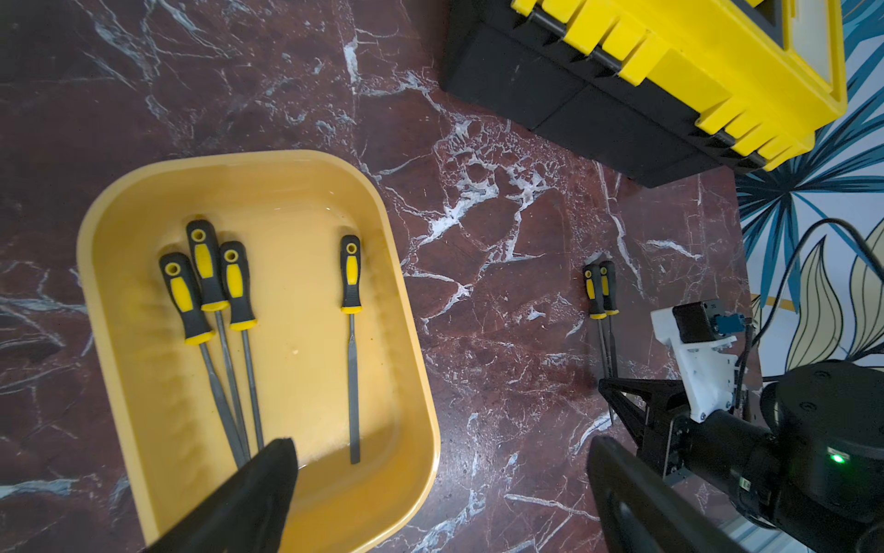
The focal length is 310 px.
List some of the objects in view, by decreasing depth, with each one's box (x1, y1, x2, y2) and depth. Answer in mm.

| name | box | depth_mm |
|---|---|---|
| black and yellow toolbox | [440, 0, 847, 187] | 258 |
| yellow plastic tray | [77, 151, 440, 552] | 253 |

